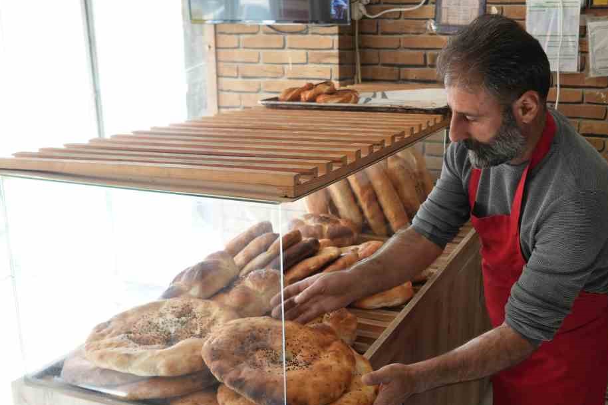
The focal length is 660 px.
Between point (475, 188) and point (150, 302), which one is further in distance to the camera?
point (475, 188)

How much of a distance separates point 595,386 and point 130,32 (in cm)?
368

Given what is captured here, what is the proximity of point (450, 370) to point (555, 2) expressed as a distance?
2335mm

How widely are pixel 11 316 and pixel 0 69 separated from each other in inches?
57.8

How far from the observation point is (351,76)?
3570 millimetres

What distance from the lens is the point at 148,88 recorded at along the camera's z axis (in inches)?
176

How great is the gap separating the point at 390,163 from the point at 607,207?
0.88 meters

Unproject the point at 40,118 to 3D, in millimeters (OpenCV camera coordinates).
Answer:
(-1555, -501, 4179)

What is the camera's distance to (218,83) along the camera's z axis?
3.71 m

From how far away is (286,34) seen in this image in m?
3.49

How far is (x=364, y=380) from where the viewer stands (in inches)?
51.9

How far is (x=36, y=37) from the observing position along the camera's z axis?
13.0 ft

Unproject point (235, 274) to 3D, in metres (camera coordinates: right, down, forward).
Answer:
(-0.14, 0.15, 1.44)

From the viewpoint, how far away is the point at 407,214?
2384 millimetres

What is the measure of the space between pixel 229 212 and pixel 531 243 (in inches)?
31.0

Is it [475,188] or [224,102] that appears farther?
[224,102]

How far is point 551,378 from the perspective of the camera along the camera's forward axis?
1.68 meters

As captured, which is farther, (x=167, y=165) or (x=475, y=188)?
(x=475, y=188)

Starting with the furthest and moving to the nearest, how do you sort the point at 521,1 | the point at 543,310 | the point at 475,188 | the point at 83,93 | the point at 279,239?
the point at 83,93, the point at 521,1, the point at 475,188, the point at 543,310, the point at 279,239

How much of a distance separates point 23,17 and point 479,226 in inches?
125

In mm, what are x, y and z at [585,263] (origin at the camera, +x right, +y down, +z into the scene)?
(641, 138, 1447)

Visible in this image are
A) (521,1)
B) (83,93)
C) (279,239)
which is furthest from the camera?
(83,93)

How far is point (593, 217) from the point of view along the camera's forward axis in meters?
1.47
